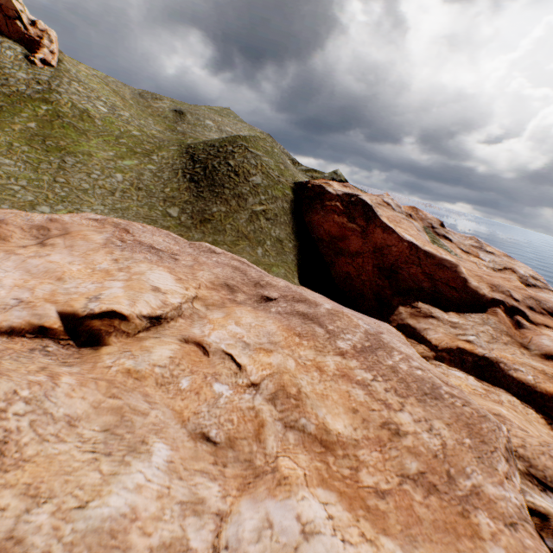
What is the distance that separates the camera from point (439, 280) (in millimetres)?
28078

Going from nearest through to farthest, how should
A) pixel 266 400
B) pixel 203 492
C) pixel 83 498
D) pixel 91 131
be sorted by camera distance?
pixel 83 498 < pixel 203 492 < pixel 266 400 < pixel 91 131

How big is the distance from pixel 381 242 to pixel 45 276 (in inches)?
1083

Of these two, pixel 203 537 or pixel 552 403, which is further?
pixel 552 403

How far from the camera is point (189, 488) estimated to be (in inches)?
357

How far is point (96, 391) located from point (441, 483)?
536 inches

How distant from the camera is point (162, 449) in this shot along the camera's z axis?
32.4ft

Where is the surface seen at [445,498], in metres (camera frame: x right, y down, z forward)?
(6.04, 7.92, 9.88)

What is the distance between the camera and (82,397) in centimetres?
1047

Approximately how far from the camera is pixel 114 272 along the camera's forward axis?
56.5 feet

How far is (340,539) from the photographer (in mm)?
8648

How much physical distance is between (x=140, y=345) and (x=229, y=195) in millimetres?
21153

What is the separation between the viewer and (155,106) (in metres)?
61.2

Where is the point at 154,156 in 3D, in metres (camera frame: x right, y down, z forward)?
(-15.73, -15.39, 35.56)

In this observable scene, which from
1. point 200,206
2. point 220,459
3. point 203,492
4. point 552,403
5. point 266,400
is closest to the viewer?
point 203,492

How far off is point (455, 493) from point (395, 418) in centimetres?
303

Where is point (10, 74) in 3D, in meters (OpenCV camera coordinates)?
(-35.70, -27.11, 37.16)

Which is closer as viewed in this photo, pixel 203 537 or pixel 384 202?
pixel 203 537

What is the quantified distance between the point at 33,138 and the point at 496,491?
44.4 meters

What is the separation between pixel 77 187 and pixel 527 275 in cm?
5593

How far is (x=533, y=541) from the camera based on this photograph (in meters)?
8.99

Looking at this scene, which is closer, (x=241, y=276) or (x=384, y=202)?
(x=241, y=276)

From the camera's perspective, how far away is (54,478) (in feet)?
26.2
